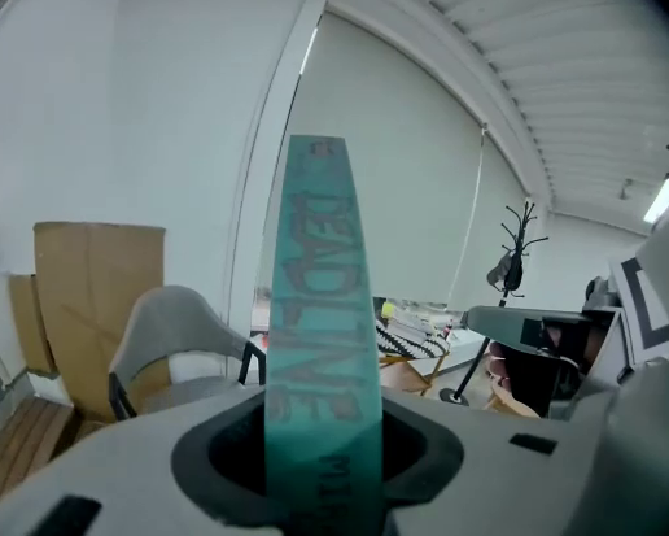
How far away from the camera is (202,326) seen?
648mm

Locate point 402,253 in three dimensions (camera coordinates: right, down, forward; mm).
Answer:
(482, -105, 1375)

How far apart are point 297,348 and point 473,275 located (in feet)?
7.851

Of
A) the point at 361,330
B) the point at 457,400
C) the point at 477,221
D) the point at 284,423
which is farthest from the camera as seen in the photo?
the point at 477,221

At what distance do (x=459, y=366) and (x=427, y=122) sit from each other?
8.146 ft

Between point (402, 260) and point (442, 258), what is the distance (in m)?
0.497

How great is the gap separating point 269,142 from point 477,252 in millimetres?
2129

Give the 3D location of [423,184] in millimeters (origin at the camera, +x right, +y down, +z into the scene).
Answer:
(637, -599, 1327)

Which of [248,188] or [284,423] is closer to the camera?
[284,423]

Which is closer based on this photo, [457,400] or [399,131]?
[399,131]

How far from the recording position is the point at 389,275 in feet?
4.483

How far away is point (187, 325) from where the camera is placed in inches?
24.26

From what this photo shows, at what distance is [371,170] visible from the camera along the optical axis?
112.1 centimetres

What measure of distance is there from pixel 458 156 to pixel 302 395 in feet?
6.610

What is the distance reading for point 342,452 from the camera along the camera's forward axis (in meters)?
0.059

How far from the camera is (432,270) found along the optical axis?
5.175 ft

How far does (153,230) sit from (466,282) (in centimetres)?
242.8

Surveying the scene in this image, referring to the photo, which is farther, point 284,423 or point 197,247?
point 197,247

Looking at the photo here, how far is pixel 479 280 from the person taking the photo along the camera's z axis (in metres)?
2.005

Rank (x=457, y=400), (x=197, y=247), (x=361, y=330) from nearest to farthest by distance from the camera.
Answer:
(x=361, y=330) < (x=197, y=247) < (x=457, y=400)

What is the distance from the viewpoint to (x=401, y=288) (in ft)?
4.769

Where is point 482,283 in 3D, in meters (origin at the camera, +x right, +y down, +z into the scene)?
(1.765, 0.144, 2.064)

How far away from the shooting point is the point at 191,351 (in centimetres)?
63.8
